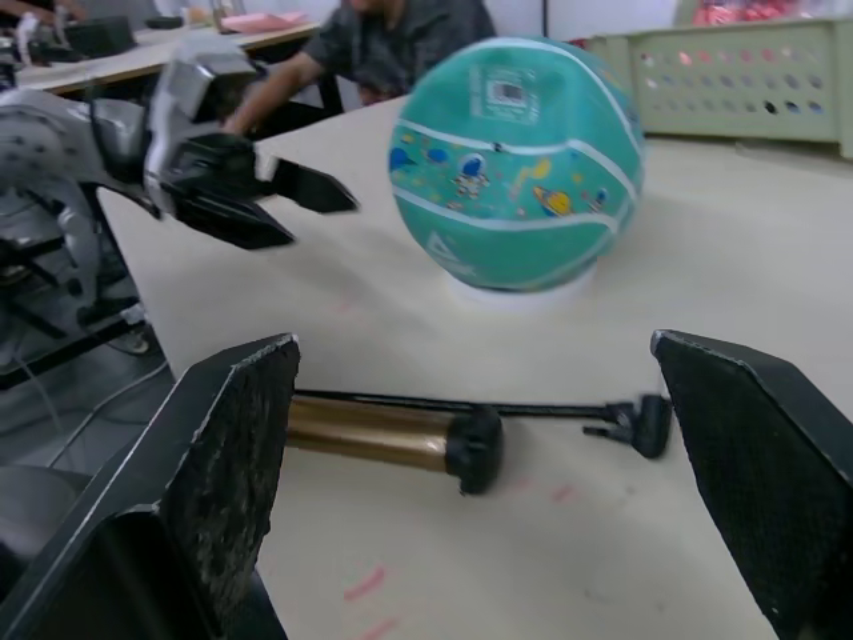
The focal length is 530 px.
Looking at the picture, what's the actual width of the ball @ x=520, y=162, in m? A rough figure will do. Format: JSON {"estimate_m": 0.16}
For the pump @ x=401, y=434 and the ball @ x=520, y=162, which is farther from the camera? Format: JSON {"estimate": "ball"}
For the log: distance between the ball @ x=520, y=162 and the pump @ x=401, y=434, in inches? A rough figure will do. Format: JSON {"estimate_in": 7}
